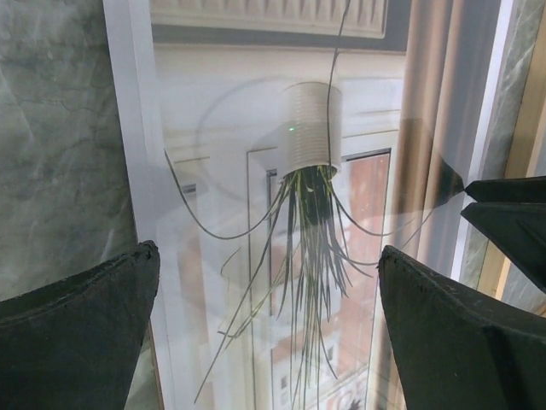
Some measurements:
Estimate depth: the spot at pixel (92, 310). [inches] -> ~3.8 inches
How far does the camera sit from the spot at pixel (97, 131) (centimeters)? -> ~14.5 centimeters
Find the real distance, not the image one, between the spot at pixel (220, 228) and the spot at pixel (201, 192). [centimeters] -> ~2.2 centimeters
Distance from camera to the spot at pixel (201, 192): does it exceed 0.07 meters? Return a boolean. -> True
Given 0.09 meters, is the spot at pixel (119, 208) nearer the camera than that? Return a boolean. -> False
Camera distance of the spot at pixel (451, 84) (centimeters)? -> ~26.8 centimeters
